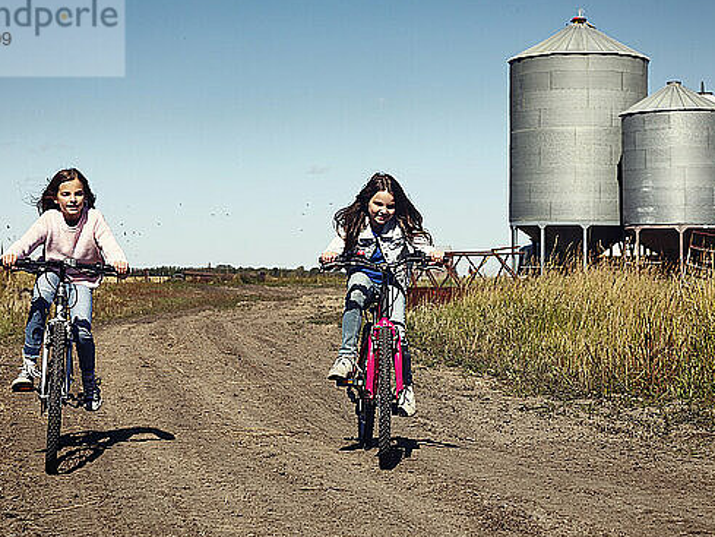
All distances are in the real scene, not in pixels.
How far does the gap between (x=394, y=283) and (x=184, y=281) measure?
40.2m

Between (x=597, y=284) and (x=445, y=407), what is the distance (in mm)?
5263

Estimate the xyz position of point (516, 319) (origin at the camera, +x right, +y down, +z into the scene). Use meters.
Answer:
(2.32, 0.75, 14.64)

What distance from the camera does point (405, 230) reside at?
24.8 ft

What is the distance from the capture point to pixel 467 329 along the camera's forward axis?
1520cm

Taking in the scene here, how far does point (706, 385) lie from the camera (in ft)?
32.5

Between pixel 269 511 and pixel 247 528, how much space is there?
0.36m

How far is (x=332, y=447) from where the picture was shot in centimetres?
763

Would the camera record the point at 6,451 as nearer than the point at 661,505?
No

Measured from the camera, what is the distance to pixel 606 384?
10671 millimetres

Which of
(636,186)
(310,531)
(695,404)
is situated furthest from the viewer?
(636,186)

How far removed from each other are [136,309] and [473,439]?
56.6 ft

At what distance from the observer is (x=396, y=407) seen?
7.17 metres

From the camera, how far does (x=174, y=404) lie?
32.7ft

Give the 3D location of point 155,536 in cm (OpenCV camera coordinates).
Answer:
(-103, 136, 508)

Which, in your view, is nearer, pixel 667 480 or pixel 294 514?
pixel 294 514

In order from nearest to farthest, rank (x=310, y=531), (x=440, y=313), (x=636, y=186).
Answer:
(x=310, y=531) < (x=440, y=313) < (x=636, y=186)

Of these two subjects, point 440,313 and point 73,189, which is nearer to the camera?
point 73,189

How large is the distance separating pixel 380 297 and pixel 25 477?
266 centimetres

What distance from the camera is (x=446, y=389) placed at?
11.4 meters

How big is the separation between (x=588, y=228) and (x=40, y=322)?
23.4 metres

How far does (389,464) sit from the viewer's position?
6821mm

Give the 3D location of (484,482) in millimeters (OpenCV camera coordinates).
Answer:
(807, 1354, 6369)
